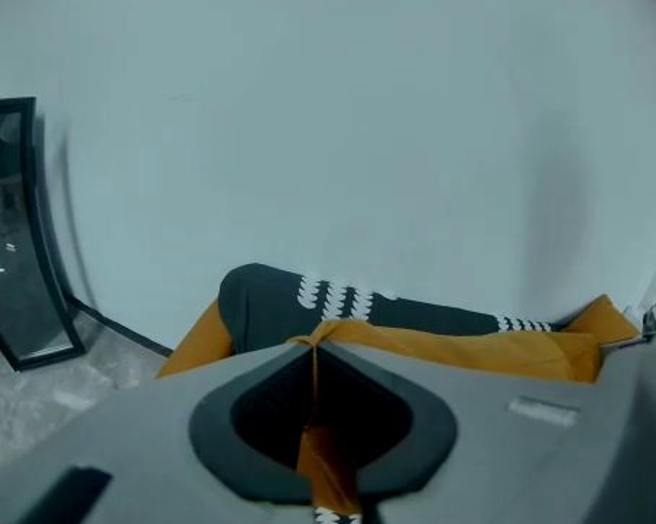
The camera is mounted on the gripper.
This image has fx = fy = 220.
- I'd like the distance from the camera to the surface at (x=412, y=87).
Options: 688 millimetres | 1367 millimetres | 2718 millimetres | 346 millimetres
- 346 millimetres
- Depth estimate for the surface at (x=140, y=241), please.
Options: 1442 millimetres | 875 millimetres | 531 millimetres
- 531 millimetres
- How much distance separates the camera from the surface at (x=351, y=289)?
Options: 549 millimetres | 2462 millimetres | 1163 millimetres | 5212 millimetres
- 549 millimetres
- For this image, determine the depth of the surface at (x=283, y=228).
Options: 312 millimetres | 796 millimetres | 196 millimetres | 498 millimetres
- 498 millimetres
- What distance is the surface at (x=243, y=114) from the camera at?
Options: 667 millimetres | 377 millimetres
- 377 millimetres
